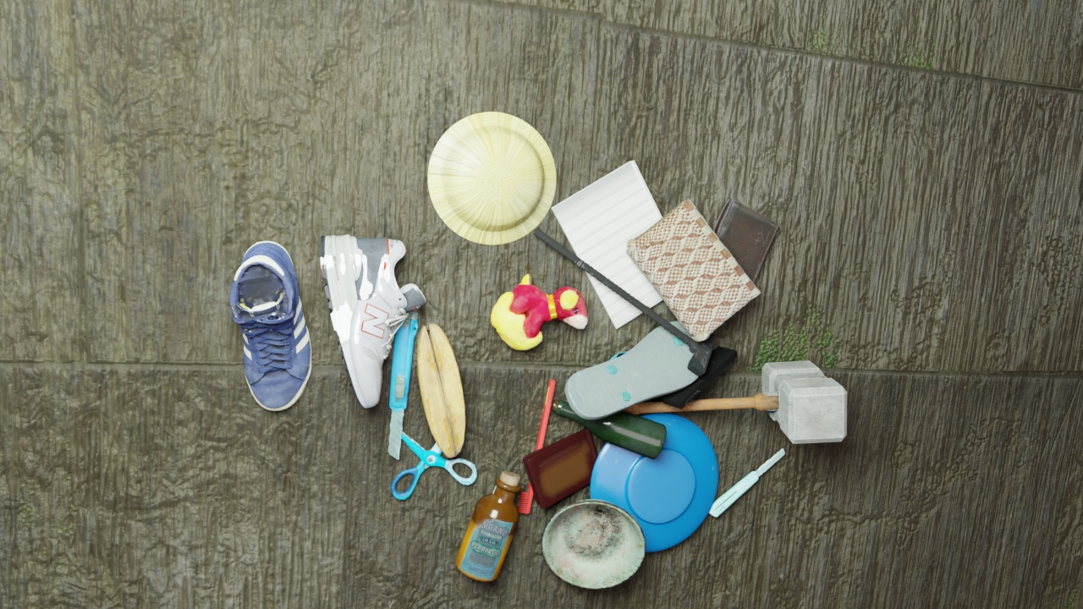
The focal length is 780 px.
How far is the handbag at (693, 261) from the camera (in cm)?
115.3
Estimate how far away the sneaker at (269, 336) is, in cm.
99.4
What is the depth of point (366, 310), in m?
0.998
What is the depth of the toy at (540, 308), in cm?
111.9
